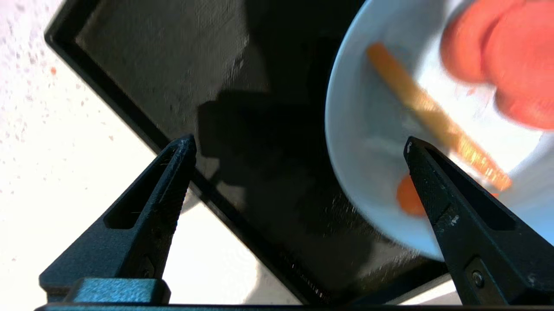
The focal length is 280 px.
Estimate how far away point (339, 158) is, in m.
0.119
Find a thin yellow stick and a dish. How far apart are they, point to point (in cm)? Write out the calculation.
Thin yellow stick: pixel (433, 117), depth ≈ 13.5 cm
Dish: pixel (368, 130), depth ≈ 14.4 cm
Offset in the image plane ≈ 3.0 cm
Depth offset = 14.4 − 13.5 = 0.9 cm
Total distance = √(offset in the image plane² + depth offset²) = √(3.0² + 0.9²) = 3.1 cm
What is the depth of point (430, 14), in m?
0.123
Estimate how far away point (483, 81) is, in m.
0.120
